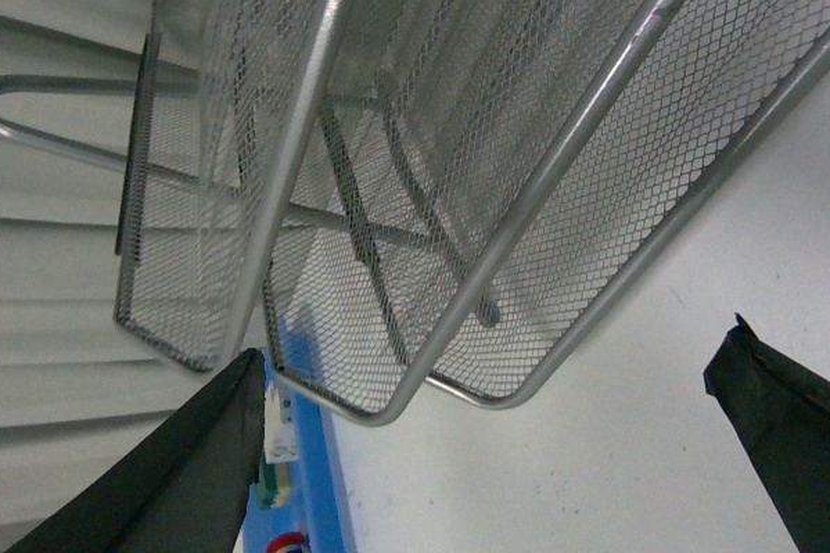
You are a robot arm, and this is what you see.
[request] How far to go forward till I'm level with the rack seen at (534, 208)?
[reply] Roughly 51 millimetres.
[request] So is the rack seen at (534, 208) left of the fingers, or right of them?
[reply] Right, I think.
